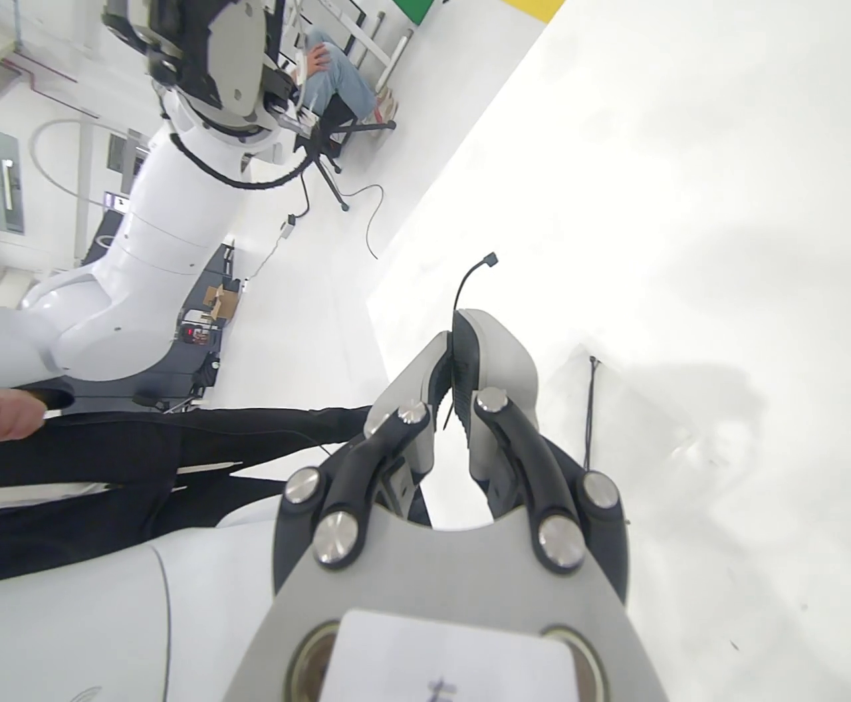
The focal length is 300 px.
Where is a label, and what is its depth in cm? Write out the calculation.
Position in the image: (385, 657)
Endpoints: (332, 655), (571, 655)
Apparent size = 571 - 332 = 239 px
Physical size ≈ 3.5 cm
Distance from the camera = focal length · physical size / apparent size = 300 · 3.5 / 239 = 4.4 cm
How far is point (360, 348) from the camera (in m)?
1.86
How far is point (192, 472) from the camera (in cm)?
69.5
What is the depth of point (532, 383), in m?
0.10
